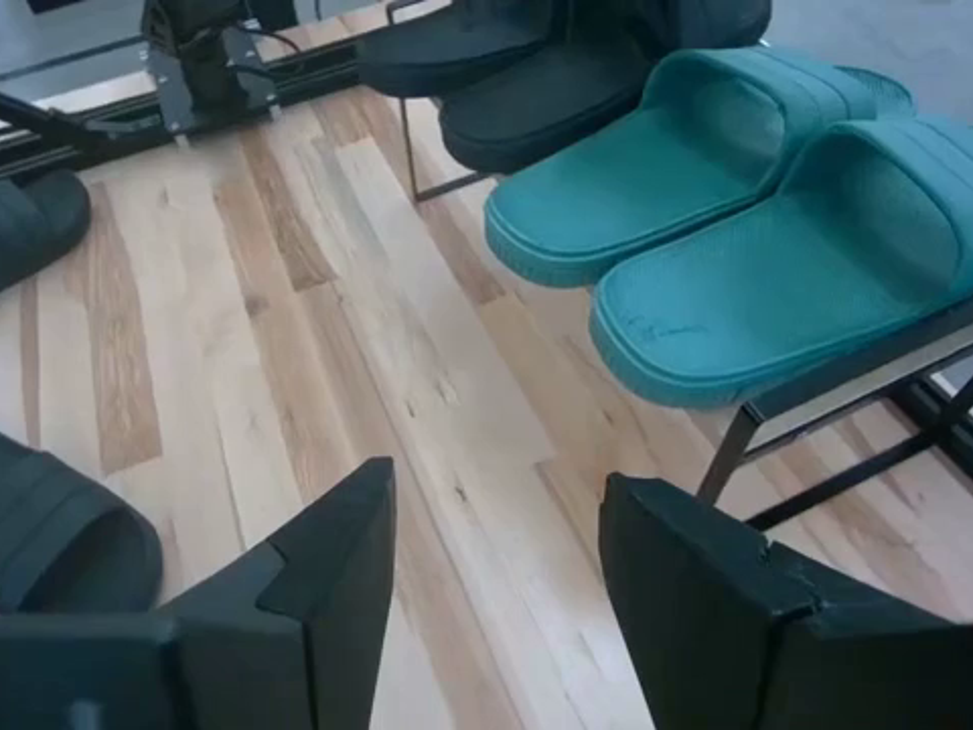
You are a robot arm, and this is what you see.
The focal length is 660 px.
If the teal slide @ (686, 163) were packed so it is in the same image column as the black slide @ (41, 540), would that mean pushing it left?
Yes.

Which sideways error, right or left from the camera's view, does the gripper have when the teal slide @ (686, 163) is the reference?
Left.

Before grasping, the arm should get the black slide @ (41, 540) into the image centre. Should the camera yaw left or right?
Left.

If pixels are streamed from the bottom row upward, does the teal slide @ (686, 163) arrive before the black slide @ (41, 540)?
No.

